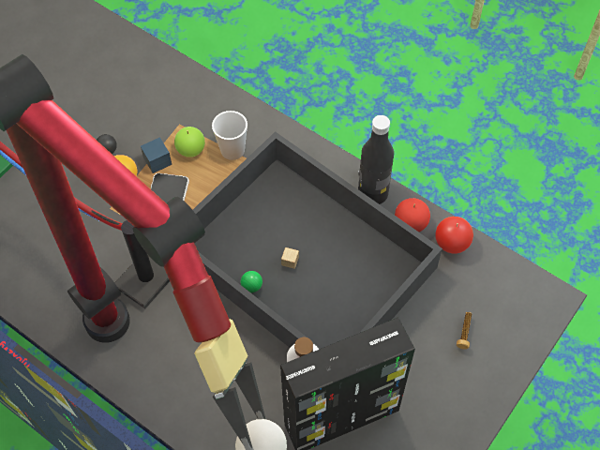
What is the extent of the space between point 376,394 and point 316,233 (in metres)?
0.406

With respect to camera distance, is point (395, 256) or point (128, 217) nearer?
point (128, 217)

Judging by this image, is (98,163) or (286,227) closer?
(98,163)

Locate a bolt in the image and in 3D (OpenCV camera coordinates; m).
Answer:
[465,333], at (0.294, 0.193, 1.649)

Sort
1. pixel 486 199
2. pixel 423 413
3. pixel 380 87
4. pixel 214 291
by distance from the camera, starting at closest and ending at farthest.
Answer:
pixel 214 291
pixel 423 413
pixel 486 199
pixel 380 87

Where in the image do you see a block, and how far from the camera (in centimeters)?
(156, 155), 181.2 centimeters

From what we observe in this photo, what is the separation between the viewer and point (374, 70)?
2.982m

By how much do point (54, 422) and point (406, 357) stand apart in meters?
0.871

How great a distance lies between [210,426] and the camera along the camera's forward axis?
1584 mm

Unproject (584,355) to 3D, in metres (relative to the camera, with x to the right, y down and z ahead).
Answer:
(0.764, 0.351, 2.489)

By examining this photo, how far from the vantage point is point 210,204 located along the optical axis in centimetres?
173.3

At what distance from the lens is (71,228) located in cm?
131.4

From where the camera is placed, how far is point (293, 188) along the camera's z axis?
1.818m

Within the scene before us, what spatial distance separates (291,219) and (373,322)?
0.295 metres

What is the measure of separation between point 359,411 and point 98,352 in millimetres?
486

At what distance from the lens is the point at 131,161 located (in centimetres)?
179.8

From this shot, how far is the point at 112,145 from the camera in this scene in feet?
6.031

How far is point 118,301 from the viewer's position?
1.664 m

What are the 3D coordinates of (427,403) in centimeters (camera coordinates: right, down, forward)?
(21.9, 30.9, 160.1)
